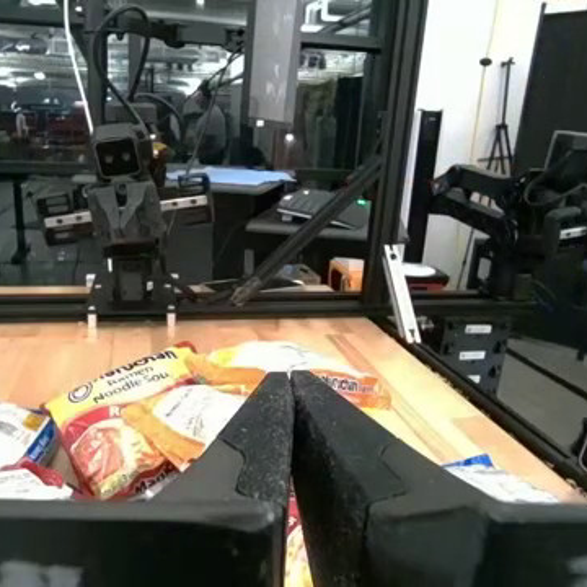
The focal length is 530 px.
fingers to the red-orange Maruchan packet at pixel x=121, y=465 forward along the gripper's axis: 18.6 centimeters.
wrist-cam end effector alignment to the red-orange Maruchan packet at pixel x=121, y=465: Left: 8.5 centimeters and down: 16.1 centimeters.
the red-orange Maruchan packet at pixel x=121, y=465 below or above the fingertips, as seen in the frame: Below.
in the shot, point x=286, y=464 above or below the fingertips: Below.
